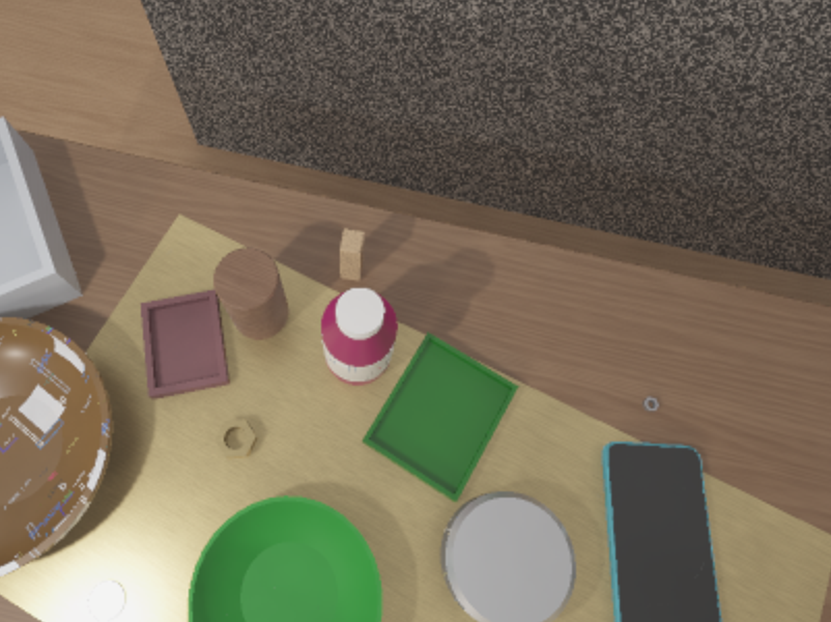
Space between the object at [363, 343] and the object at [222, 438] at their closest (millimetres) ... 72
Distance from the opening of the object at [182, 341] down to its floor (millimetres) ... 8
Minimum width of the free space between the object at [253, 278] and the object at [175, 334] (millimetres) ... 9
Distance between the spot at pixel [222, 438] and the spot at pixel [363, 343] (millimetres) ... 137
